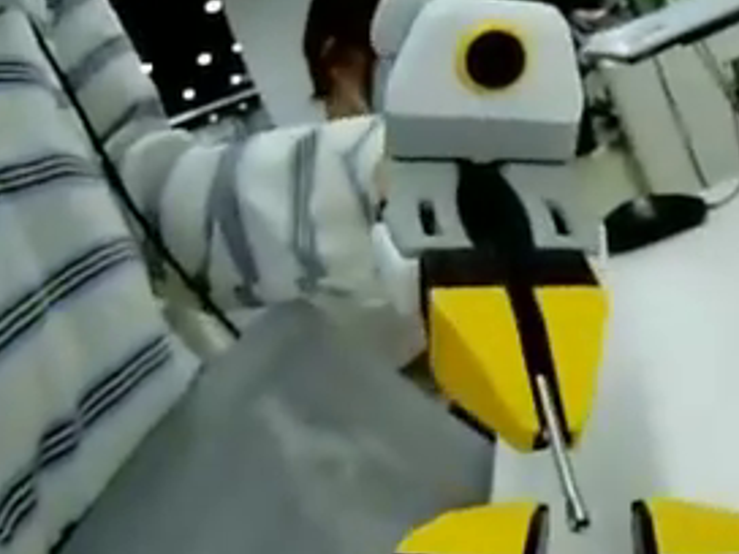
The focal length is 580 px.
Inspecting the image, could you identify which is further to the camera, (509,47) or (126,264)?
(126,264)

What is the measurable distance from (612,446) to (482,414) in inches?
8.01

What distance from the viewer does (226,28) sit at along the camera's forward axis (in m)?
4.962

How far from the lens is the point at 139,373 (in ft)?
0.920

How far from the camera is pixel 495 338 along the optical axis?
13.6 centimetres

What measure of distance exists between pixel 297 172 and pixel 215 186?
59mm

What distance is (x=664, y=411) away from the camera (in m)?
0.292

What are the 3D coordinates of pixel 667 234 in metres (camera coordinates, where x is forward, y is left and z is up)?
(0.472, -0.268, 0.038)

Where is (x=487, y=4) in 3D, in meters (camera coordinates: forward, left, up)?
(0.186, -0.037, 0.097)

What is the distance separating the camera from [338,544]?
0.277 m

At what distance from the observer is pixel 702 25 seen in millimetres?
520

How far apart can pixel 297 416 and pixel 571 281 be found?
0.205 meters

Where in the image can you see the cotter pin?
(558, 463)

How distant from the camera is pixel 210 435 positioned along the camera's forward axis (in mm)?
288

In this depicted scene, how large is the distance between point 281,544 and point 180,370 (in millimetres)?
104

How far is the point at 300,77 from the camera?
436.8 centimetres

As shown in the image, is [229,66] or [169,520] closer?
[169,520]

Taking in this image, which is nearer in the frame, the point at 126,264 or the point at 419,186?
the point at 419,186
